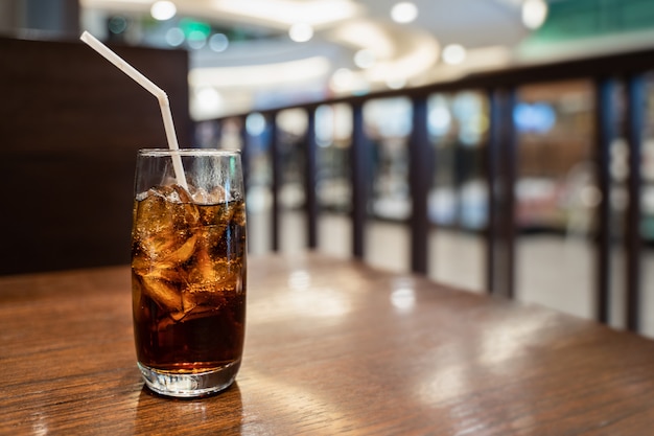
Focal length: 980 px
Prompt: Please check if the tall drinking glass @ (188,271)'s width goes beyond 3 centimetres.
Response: yes

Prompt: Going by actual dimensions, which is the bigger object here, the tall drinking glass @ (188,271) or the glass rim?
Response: the tall drinking glass

